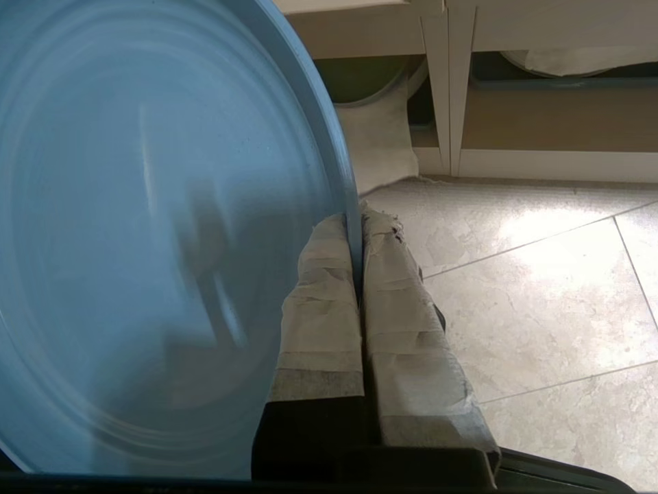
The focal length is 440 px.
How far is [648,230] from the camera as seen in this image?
0.946m

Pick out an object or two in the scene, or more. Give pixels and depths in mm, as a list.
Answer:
- plate (112, 226): 173 mm
- tiled floor (563, 295): 1005 mm

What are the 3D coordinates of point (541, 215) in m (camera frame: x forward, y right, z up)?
(1.006, 0.483, 0.072)

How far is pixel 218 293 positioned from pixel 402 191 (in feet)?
3.150

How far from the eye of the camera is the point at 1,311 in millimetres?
181

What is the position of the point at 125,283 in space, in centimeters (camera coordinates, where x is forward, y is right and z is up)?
(17.7, -8.3, -1.5)

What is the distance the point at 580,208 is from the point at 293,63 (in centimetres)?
103.3

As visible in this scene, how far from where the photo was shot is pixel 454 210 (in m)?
1.060

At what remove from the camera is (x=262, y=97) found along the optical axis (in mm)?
138

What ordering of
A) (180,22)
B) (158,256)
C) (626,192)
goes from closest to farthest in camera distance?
(180,22), (158,256), (626,192)

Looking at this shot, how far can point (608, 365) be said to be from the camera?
38.93 inches

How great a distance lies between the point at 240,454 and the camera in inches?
6.39

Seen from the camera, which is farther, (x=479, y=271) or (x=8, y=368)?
(x=479, y=271)

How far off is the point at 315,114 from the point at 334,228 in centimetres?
3.2

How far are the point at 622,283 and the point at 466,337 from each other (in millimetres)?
355

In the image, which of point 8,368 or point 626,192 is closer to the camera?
point 8,368

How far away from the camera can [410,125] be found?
2.108 feet

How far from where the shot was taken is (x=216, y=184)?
157 millimetres
